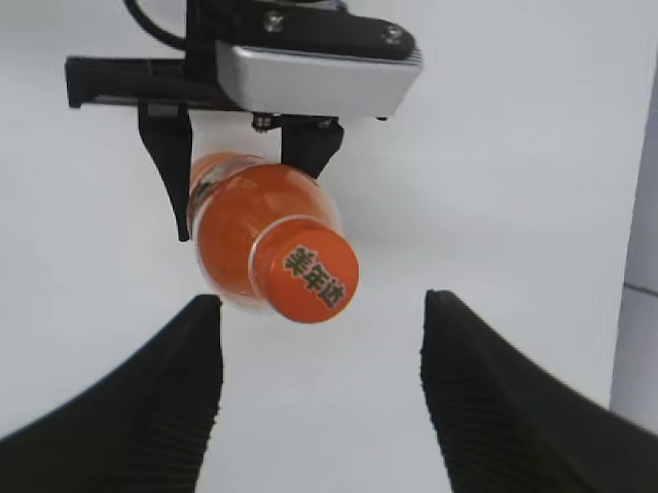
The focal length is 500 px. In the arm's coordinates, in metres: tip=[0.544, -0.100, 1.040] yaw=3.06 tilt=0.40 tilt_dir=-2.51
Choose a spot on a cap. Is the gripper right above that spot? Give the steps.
Cap: at (306, 269)
Going straight down, the gripper lands at: (294, 298)
Offset right in the image: about 0.004 m
Offset up in the image: about 0.008 m
Image right, in the arm's axes = (cos(yaw), sin(yaw)) = (cos(3.06), sin(3.06)) = (-0.997, 0.082)
Image up, in the arm's axes = (-sin(yaw), cos(yaw)) = (-0.082, -0.997)
Move = offset right * image right + offset up * image up = 0.004 * (-0.997, 0.082) + 0.008 * (-0.082, -0.997) = (-0.005, -0.008) m
New position = tip + move = (0.544, -0.100) + (-0.005, -0.008) = (0.539, -0.108) m
Distance to move = sqrt((-0.005)^2 + (-0.008)^2) = 0.009 m
Lined up (within 0.02 m)? 0.009 < 0.02, so yes
